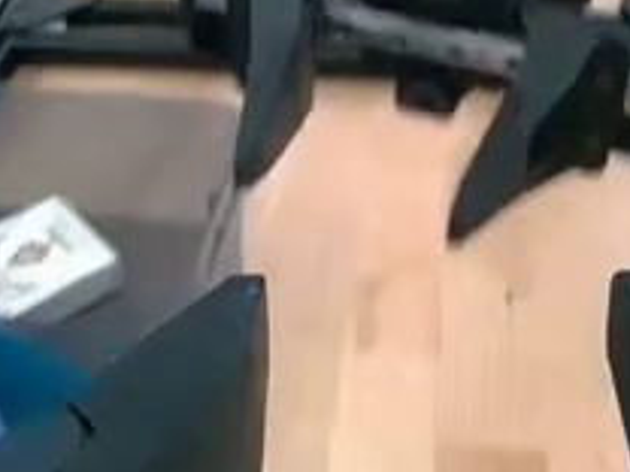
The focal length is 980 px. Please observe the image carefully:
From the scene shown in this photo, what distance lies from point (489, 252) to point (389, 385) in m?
0.106

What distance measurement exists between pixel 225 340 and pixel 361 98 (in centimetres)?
56.4

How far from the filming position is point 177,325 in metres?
0.093

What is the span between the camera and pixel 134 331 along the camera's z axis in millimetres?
442

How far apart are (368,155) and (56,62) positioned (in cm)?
23.5

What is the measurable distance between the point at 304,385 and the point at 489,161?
22.5cm

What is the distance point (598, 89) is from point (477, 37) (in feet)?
0.155

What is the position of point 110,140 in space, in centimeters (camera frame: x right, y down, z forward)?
(-12.1, -5.7, 58.2)

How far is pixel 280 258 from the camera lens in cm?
53.3

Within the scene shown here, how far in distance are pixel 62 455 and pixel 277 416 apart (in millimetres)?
395

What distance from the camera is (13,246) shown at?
0.509 metres

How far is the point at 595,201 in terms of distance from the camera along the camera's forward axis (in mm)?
557

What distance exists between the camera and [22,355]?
41.2cm

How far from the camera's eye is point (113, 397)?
3.02 inches

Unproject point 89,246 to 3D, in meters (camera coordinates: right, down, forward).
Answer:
(-0.115, 0.004, 0.506)

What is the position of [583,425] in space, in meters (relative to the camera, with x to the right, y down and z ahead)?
(0.120, 0.084, 0.446)

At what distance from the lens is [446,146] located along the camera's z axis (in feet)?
1.971

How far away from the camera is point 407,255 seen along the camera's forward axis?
53.1cm
